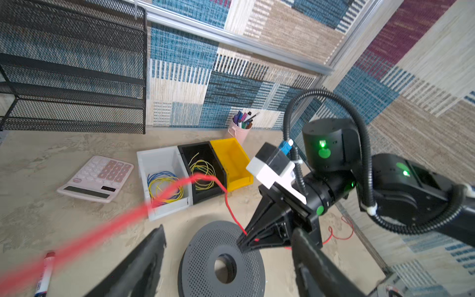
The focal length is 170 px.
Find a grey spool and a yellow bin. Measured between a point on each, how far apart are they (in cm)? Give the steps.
Grey spool: at (213, 241), depth ≈ 41.1 cm
Yellow bin: at (231, 155), depth ≈ 70.7 cm
Difference across the image ≈ 18.8 cm
Depth difference = 70.7 - 41.1 = 29.6 cm
Straight-line distance = sqrt(difference across the image^2 + depth difference^2) = sqrt(18.8^2 + 29.6^2) = 35.1 cm
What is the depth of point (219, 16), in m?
0.52
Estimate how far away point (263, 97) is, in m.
0.83
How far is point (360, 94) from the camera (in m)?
0.70
